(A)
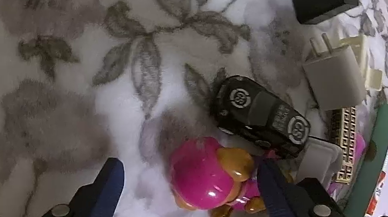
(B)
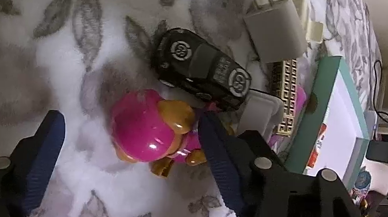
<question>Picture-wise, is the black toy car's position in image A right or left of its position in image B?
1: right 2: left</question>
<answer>1</answer>
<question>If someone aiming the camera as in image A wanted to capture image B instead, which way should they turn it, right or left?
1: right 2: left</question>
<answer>1</answer>
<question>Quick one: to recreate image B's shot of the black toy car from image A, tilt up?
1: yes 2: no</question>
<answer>2</answer>
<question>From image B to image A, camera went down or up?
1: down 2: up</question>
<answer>2</answer>
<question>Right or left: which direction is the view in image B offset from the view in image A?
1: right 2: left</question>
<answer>1</answer>
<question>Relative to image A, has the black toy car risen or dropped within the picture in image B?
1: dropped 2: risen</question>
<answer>2</answer>
